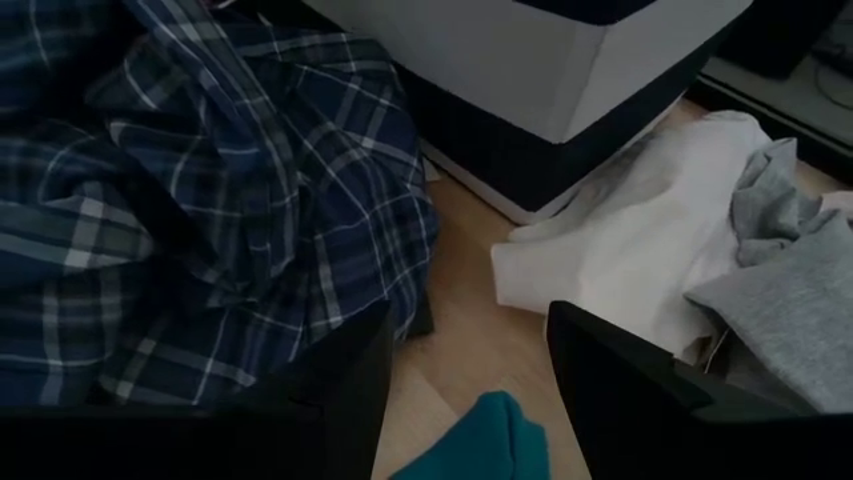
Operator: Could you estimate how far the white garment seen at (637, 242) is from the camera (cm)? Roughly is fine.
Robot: It's about 22 cm away.
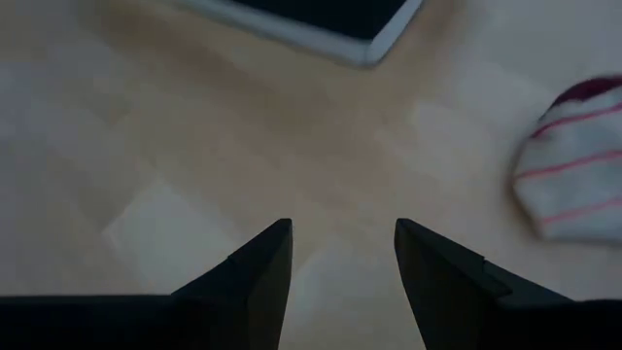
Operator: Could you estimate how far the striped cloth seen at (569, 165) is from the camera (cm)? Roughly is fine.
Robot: It's about 15 cm away.
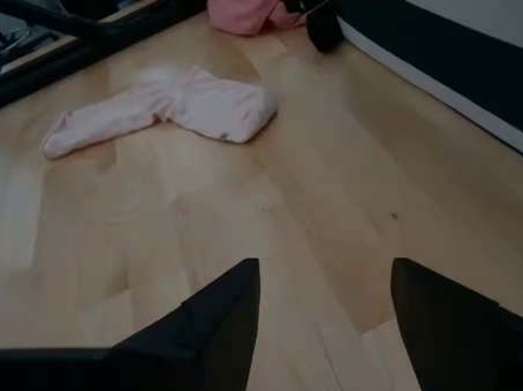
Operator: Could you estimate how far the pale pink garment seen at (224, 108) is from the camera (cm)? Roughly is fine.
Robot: It's about 37 cm away.
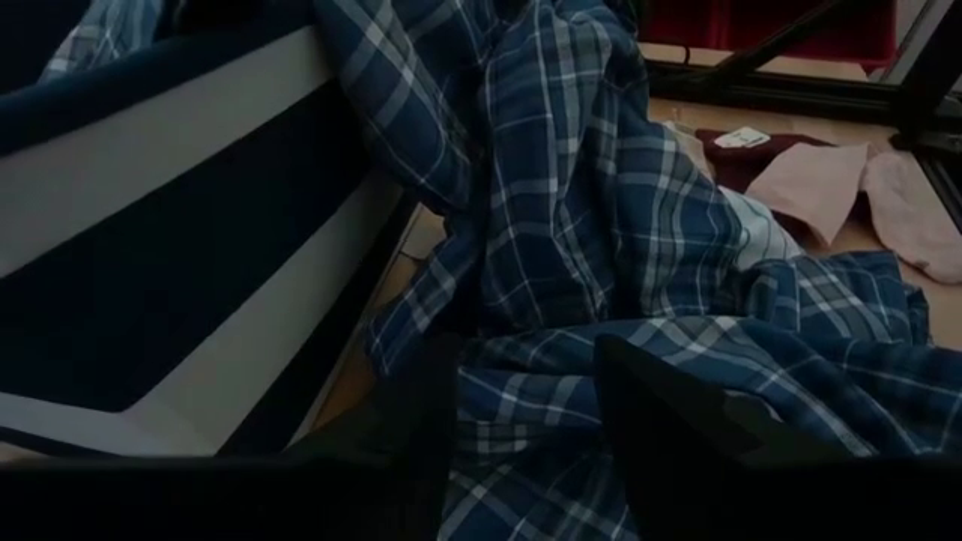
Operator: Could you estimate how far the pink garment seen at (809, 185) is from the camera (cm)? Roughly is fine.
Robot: It's about 43 cm away.
